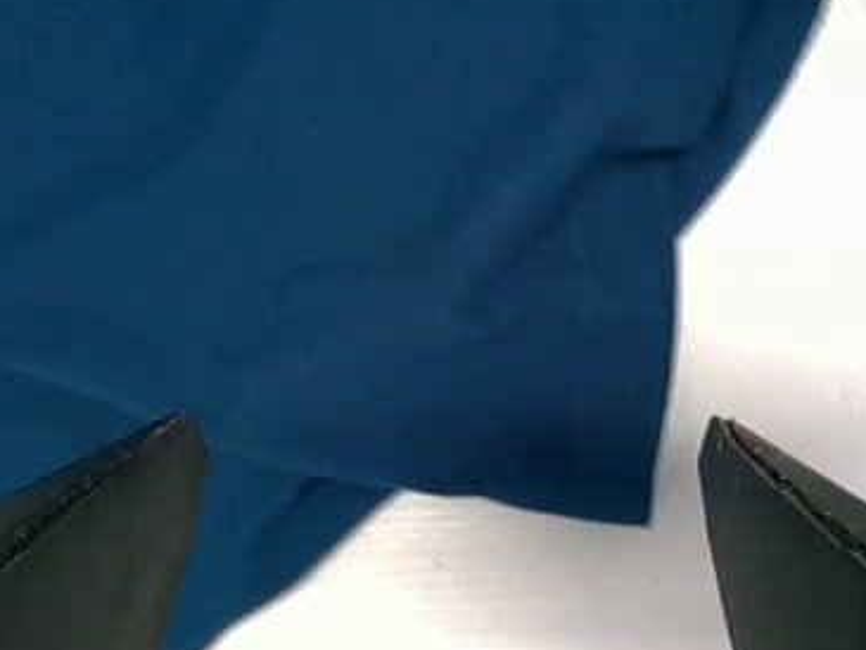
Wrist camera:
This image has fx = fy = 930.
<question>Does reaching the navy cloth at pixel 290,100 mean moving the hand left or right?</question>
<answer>left</answer>
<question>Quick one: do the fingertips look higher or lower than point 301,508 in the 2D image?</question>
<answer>higher</answer>
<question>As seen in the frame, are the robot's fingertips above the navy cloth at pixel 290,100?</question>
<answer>no</answer>
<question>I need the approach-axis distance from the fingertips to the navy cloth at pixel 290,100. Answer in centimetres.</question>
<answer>about 14.4 cm</answer>
